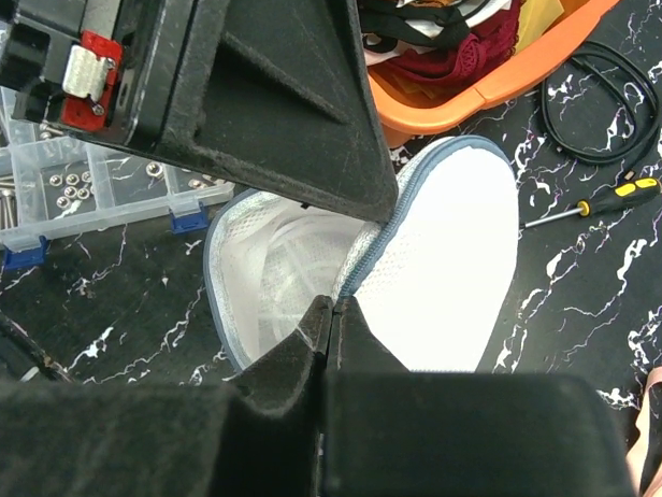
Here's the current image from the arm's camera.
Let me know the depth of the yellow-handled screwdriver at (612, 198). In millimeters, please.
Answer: 426 millimeters
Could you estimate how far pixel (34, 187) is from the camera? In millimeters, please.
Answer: 382 millimeters
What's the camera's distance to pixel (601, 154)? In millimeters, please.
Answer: 455 millimeters
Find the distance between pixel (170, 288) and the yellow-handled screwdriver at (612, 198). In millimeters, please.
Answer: 406 millimeters
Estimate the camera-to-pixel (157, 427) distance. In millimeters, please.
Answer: 32 millimeters
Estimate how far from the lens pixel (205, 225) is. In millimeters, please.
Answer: 376 millimeters
